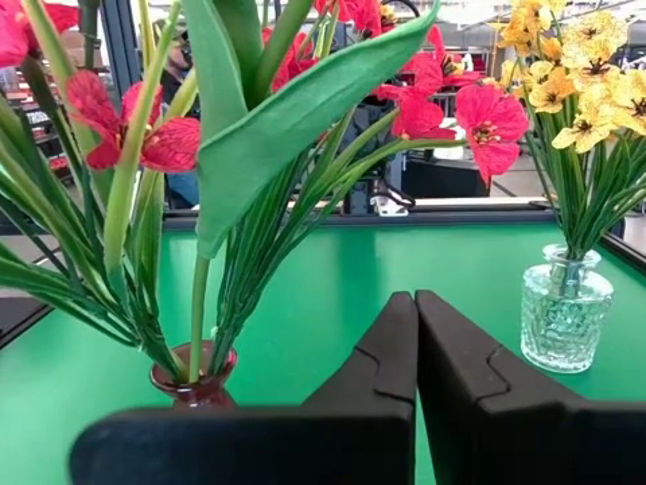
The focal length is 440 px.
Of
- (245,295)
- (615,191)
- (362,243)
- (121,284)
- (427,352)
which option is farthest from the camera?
(362,243)

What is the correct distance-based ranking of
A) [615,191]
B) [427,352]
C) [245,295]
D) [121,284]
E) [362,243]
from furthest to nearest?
[362,243], [615,191], [245,295], [121,284], [427,352]

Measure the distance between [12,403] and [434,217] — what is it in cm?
62.9

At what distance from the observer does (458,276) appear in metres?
0.562

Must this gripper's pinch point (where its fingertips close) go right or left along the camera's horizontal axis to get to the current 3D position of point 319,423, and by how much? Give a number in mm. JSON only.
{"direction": "left", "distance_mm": 21}

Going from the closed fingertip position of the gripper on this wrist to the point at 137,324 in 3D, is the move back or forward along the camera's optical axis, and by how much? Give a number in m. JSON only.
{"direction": "forward", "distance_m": 0.084}

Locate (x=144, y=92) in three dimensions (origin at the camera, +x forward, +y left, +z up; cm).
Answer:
(15.4, 6.0, 5.1)

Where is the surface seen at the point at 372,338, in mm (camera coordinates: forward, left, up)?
(77, -9, -17)

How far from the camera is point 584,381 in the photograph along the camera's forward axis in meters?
0.355

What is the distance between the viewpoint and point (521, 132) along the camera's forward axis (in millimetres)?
155

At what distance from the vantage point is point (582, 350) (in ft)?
1.158

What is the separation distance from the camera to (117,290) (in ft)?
0.586

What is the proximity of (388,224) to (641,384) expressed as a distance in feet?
1.586

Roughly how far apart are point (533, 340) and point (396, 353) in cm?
35.2

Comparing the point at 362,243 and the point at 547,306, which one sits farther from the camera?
the point at 362,243

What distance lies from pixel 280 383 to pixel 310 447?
363mm

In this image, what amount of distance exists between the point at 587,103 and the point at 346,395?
0.217 metres

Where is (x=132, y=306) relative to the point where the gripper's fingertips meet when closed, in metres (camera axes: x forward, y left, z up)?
(0.079, 0.098, -0.008)

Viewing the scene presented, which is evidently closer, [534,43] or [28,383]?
[534,43]

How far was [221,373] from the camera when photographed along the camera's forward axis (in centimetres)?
23.5

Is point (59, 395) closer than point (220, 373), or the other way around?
point (220, 373)

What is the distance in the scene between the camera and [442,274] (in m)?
0.573

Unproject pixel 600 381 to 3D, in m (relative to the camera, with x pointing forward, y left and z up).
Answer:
(0.354, -0.239, -0.120)

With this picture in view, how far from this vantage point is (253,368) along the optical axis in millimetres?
402

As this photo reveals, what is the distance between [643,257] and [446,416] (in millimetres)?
633

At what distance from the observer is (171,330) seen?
470mm

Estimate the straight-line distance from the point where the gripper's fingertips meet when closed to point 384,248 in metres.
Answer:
0.563
